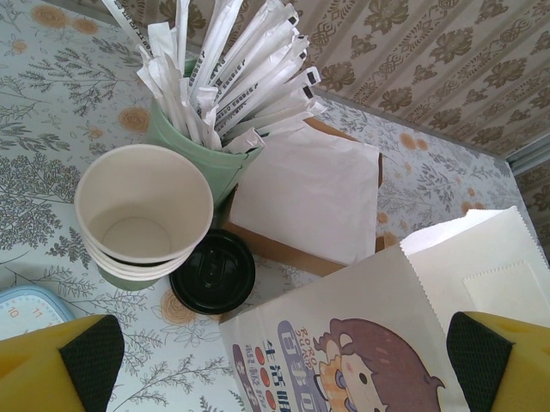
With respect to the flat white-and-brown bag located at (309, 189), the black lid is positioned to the left in the frame.
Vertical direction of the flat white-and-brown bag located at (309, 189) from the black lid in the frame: up
